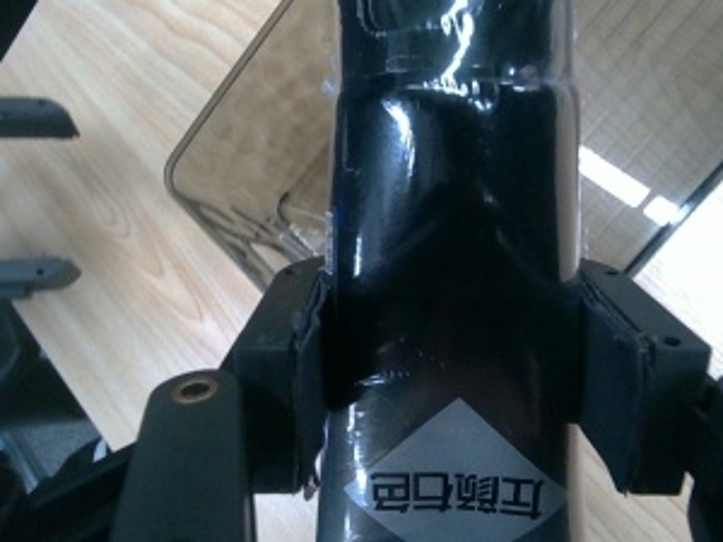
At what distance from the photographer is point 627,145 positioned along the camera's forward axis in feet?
0.686

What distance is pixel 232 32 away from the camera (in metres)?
0.301

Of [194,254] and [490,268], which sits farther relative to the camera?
[194,254]

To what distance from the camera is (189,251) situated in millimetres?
304

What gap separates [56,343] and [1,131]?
14.2 centimetres

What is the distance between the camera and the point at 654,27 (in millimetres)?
207

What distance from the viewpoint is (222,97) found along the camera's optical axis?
205 millimetres

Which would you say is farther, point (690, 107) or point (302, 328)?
point (690, 107)

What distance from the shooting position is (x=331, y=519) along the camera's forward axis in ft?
0.274

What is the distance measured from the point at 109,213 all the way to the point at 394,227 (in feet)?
0.982

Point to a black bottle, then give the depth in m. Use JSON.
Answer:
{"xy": [451, 256], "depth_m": 0.078}

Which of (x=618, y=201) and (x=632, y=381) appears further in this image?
(x=618, y=201)

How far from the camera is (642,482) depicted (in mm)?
72

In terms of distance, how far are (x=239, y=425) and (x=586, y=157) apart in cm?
20.0

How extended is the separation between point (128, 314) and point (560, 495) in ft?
0.961

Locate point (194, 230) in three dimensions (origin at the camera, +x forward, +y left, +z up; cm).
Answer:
(30.3, 9.4, 2.3)

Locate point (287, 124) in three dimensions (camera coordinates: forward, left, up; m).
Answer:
(0.241, 0.033, 0.067)

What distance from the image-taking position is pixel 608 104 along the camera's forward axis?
213 millimetres
